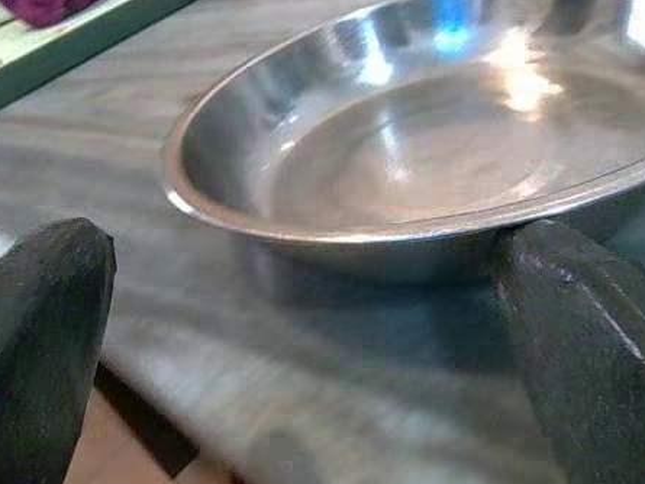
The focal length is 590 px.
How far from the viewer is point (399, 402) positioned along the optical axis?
11.4 centimetres

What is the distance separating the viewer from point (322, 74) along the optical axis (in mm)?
214

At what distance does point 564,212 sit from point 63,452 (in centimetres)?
8.3

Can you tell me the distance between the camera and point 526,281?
0.292 feet

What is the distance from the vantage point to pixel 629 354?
65 mm

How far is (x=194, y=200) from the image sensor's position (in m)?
0.14

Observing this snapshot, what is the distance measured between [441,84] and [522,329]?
0.439 ft

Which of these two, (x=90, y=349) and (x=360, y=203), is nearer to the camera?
(x=90, y=349)

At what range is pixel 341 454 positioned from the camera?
0.11 meters

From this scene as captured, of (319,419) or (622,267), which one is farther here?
(319,419)

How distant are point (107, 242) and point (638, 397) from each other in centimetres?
7.7

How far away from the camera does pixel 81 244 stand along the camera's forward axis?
0.278 feet

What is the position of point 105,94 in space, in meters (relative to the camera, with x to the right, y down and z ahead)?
(-0.130, -0.088, 0.338)

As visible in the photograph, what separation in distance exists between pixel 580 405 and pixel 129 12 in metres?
0.45

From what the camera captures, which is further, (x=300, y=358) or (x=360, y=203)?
(x=360, y=203)

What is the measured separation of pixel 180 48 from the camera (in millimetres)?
372

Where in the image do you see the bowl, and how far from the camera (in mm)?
(468,122), 184 mm

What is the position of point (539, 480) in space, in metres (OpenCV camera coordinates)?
(0.033, 0.036, 0.091)
